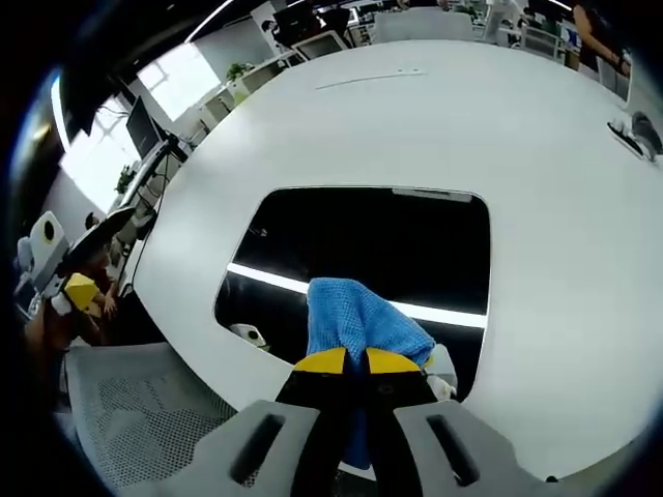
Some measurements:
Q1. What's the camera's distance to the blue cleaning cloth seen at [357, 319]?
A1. 4.5 inches

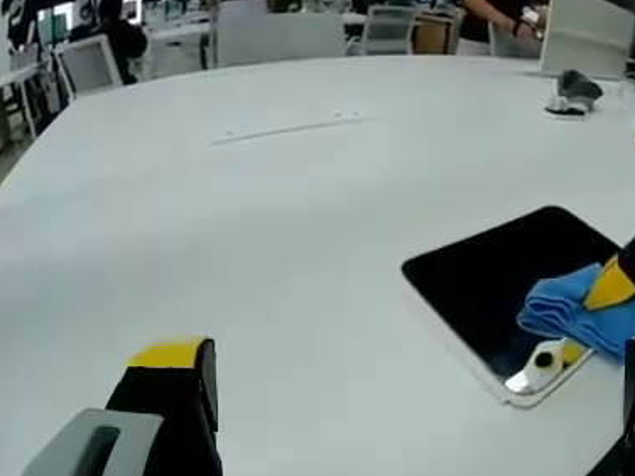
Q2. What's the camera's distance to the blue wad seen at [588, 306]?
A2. 8.4 inches

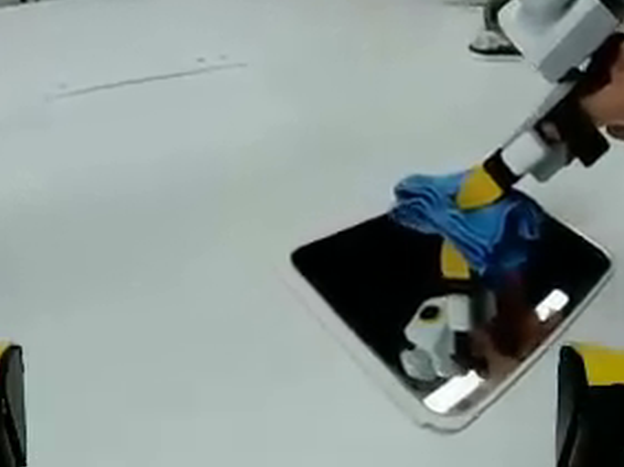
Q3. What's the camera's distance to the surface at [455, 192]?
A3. 14.1 inches

